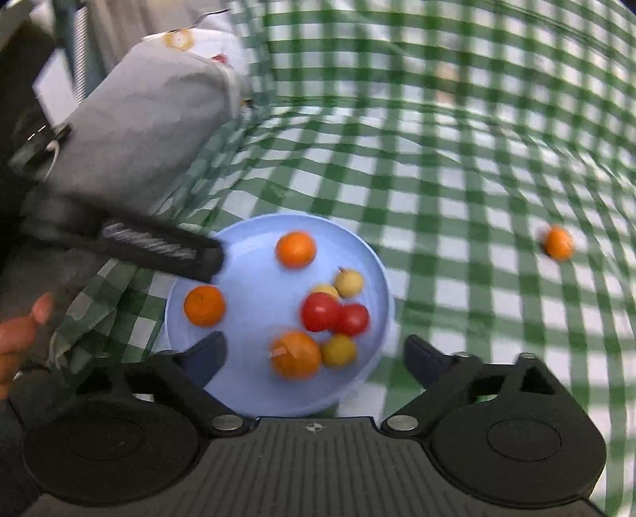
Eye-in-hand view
Tell me the distance from the viewpoint to the spot at (191, 310). I need it in millimeters. Roughly is fine. 239 mm
Give the depth of the spot at (68, 292) relative to the camera. I need it in millimeters. Roughly is fine. 244 mm
Range to the plate at (258, 286)? I need it in millimeters. Roughly is fine. 271 mm
Tell me how far into the scene the spot at (563, 292) sits, measured from the camera. I need it in millimeters. Roughly is fine. 234 mm
Estimate depth: the spot at (128, 113). I need it in millimeters. Roughly is fine. 287 mm
What distance separates the loose orange at (559, 243) from the camera? I need it in millimeters. Roughly is fine. 246 mm
How big is the depth gap between the spot at (550, 119) and the spot at (569, 263)? I need it in millimeters. Roughly is fine. 111 mm
What's the depth of the spot at (373, 383) in this frame? I need it in millimeters. Roughly is fine. 212 mm
